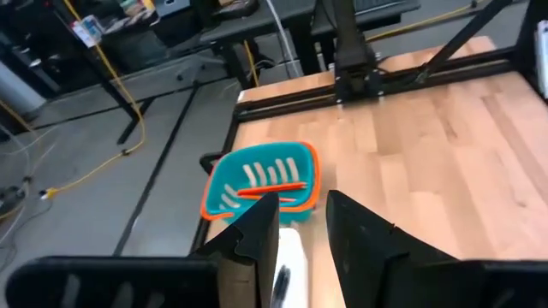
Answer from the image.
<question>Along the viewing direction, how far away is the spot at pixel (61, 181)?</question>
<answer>268.3 cm</answer>
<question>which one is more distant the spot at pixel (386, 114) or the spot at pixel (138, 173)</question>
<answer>the spot at pixel (138, 173)</answer>
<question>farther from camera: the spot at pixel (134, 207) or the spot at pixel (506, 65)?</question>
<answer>the spot at pixel (134, 207)</answer>
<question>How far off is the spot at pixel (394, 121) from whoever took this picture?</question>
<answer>65.7 cm</answer>
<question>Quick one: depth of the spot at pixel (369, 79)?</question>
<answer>71.9 cm</answer>
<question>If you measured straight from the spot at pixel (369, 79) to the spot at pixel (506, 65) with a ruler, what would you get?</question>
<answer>30.8 cm</answer>
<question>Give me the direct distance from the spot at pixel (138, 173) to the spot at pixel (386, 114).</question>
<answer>225.7 cm</answer>
